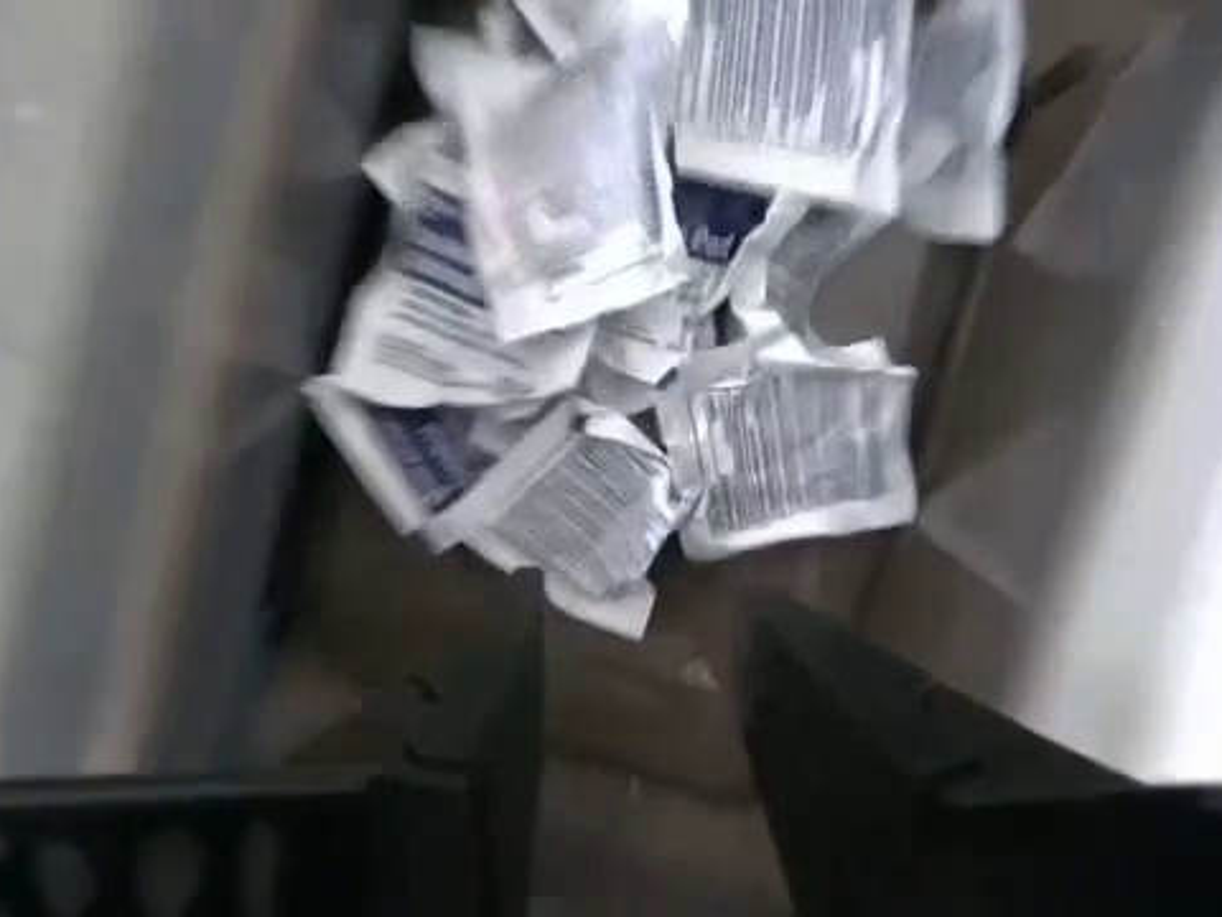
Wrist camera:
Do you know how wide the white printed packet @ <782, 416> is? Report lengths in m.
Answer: About 0.047 m, judging by the image.
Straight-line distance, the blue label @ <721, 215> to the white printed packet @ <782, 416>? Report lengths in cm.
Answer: I'd say 4.0 cm.
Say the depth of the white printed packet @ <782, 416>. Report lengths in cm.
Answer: 15.8 cm.
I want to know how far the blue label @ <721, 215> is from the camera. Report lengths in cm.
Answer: I'd estimate 14.6 cm.
